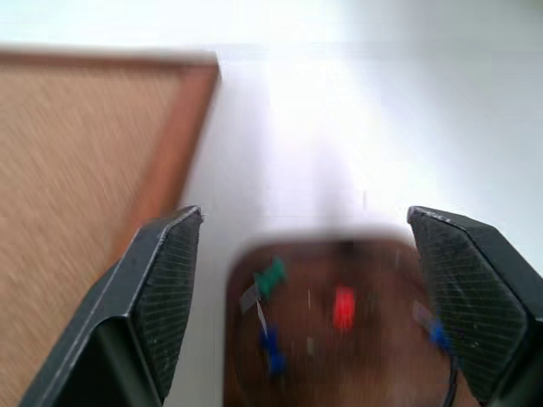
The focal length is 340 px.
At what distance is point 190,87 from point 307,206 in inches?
4.20

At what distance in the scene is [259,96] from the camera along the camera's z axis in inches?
8.64

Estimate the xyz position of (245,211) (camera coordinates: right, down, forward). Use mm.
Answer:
(-13, 4, 173)

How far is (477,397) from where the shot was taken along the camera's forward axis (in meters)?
0.070

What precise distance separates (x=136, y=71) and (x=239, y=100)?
73 mm

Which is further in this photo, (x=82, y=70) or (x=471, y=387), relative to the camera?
(x=82, y=70)

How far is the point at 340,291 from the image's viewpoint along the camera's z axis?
138 mm

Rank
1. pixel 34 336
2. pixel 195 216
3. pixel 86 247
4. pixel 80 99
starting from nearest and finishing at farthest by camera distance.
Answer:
pixel 195 216
pixel 34 336
pixel 86 247
pixel 80 99

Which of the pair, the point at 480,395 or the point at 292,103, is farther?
the point at 292,103

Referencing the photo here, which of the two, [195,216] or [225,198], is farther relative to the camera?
[225,198]

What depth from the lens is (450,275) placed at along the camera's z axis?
7.9cm

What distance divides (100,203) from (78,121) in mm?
68

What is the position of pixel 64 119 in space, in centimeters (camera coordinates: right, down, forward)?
(-12.6, -5.1, 20.2)

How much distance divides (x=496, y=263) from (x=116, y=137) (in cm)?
19.0

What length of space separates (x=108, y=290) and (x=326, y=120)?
0.574 feet

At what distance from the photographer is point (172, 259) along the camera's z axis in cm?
7.5

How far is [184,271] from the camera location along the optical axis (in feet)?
0.270

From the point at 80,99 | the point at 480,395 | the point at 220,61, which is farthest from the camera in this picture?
the point at 220,61

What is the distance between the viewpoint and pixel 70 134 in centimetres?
19.5

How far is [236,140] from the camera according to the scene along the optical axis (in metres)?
0.199

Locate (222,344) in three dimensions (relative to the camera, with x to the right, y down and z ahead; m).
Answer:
(-0.020, 0.057, 0.138)

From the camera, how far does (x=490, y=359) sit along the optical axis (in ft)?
0.217
